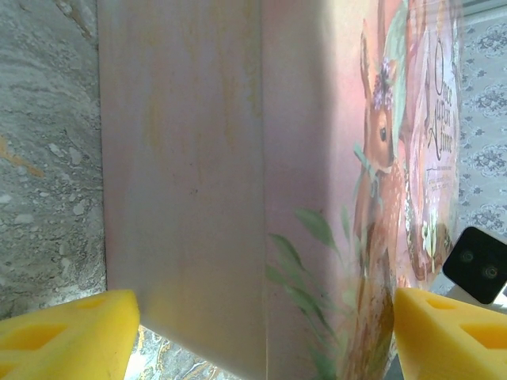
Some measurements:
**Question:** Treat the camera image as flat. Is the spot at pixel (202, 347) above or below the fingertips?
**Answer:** below

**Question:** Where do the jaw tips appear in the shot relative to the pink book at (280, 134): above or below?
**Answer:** below

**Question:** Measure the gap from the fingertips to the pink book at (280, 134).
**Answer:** 5.5 centimeters

